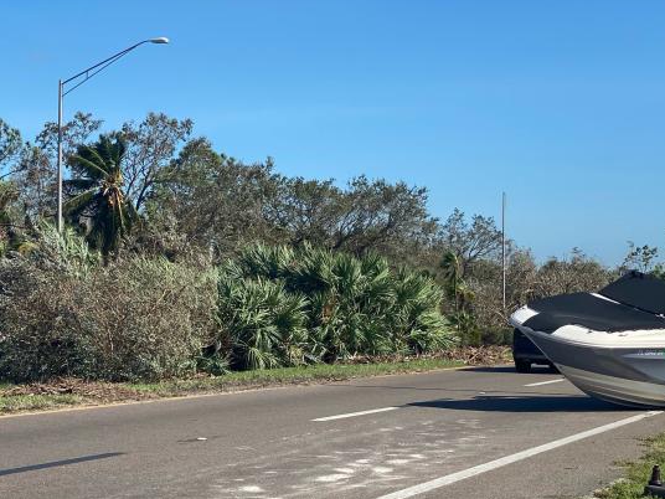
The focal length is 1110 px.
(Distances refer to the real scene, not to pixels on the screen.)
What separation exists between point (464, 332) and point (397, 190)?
17.1 m

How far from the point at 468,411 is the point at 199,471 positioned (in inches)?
275

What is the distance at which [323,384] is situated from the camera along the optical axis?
22745 millimetres

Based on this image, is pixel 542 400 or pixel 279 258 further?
pixel 279 258

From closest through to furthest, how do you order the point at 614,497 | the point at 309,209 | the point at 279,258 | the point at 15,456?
the point at 614,497 → the point at 15,456 → the point at 279,258 → the point at 309,209

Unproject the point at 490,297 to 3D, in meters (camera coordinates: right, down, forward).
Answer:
(5.42, 1.64, 37.97)

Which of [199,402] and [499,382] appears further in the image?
[499,382]

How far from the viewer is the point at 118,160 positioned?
49023 millimetres

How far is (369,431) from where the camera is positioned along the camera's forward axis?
538 inches

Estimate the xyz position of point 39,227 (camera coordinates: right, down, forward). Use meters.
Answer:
(-6.01, -0.43, 23.18)

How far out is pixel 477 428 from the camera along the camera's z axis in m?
14.1

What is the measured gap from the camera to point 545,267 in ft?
133

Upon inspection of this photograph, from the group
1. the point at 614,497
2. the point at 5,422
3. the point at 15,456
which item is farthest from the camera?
the point at 5,422

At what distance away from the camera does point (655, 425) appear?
47.3 feet

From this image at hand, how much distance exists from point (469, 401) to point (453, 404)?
612mm

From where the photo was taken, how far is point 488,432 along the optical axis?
13684mm

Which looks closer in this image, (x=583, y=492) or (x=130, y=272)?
(x=583, y=492)

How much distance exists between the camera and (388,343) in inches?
1192

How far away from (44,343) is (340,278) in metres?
10.1

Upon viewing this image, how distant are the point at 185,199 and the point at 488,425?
3781 cm

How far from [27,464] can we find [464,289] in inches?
1102

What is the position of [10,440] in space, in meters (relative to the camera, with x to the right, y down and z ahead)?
(-3.67, 2.18, 12.75)

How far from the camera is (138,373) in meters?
21.6
